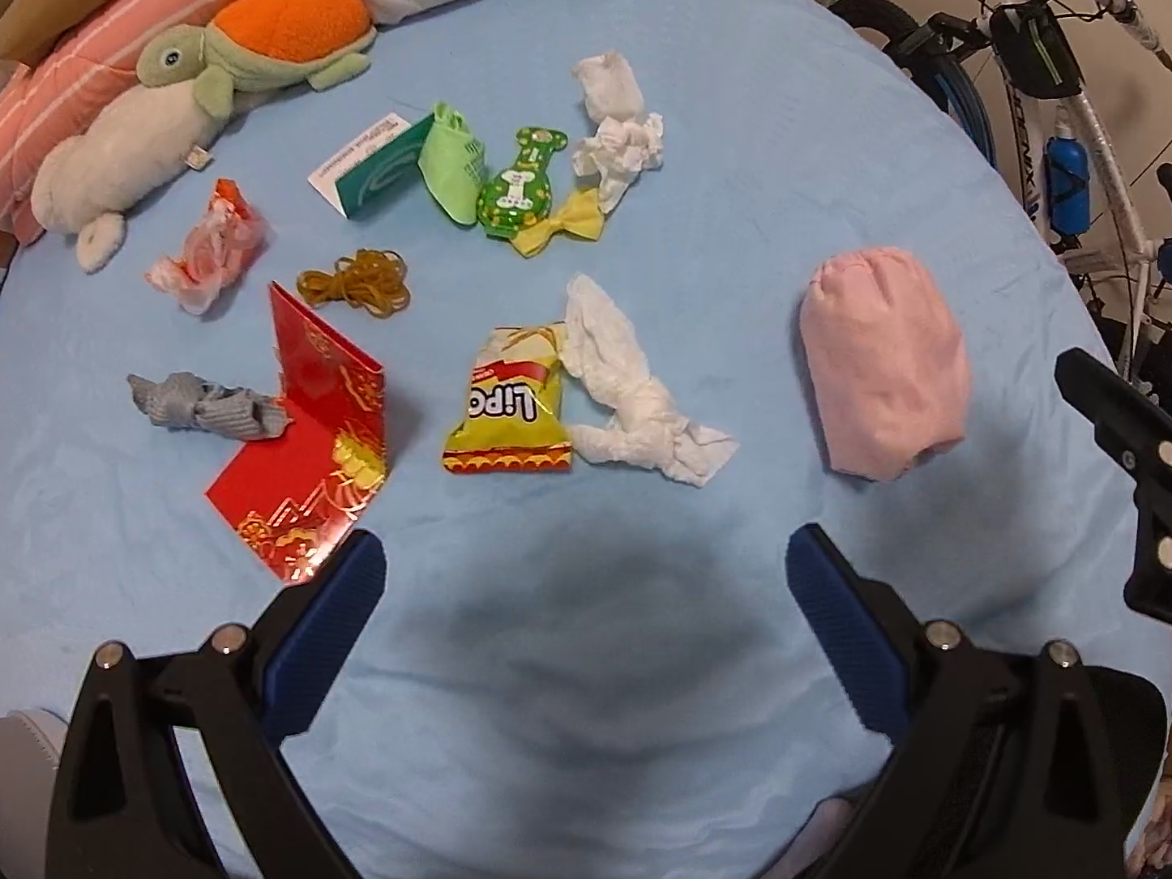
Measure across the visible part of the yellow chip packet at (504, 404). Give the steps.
Real size: about 7.4 cm
Opposite edges: (501, 328), (507, 470)
Size in the image = sqrt((507 - 501)^2 + (470 - 328)^2) = 142 px
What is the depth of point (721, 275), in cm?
28.4
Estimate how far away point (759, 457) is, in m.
0.249
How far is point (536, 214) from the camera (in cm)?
29.2
